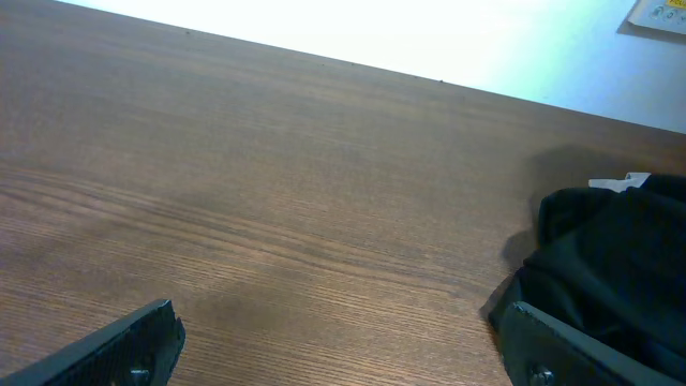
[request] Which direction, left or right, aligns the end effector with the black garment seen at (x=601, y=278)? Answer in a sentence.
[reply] The black garment lies to the gripper's right.
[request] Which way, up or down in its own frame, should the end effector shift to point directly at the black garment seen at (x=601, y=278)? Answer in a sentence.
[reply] To aim directly at the black garment seen at (x=601, y=278), the end effector must shift, in its own frame, down.
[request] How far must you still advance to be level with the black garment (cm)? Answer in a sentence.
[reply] Measured along the approach axis, the fingertips are short of the black garment by 13.0 cm.
